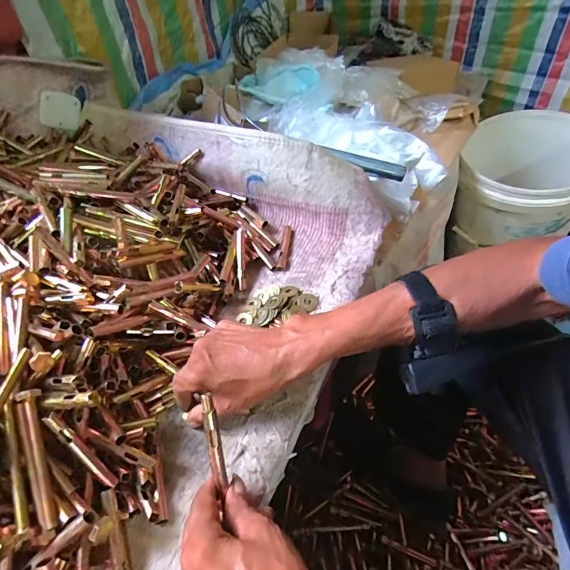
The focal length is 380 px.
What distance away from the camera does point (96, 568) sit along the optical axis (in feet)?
1.00

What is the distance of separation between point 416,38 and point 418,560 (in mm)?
1280

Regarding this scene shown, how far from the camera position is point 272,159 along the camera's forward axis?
534mm

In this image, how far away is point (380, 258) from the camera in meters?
0.59

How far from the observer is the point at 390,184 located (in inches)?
24.37

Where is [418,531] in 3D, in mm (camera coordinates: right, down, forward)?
(250, 461, 705)

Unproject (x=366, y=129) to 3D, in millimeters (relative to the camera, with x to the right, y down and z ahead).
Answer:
(139, -263, 640)

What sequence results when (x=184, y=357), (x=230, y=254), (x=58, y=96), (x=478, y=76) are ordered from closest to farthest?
(x=184, y=357) < (x=230, y=254) < (x=58, y=96) < (x=478, y=76)

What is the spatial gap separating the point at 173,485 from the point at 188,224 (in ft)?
1.05

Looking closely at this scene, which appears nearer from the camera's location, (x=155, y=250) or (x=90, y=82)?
(x=155, y=250)

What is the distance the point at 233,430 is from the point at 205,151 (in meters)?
0.41

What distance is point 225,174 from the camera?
579mm

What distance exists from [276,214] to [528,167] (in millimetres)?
904

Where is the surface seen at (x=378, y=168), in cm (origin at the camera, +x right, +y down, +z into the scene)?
(15.0, -18.7, 60.5)

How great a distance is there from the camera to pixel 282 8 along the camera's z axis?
124.6 cm

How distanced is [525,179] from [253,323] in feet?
3.47

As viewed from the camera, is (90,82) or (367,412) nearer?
(90,82)

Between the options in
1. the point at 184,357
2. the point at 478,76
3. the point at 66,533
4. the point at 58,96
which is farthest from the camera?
the point at 478,76

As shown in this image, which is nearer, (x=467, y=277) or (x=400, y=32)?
(x=467, y=277)

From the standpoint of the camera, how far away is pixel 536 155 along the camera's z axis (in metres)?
1.06

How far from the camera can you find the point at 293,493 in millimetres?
737

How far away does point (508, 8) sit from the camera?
1.01m

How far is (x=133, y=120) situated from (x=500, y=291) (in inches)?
24.17
